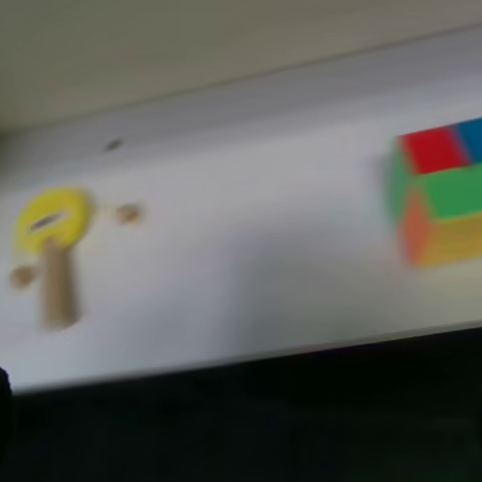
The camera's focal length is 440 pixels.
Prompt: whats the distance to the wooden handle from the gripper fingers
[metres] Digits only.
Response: 0.193

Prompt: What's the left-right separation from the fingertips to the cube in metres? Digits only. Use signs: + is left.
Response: -0.107

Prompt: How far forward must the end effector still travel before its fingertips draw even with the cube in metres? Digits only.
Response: 0.109

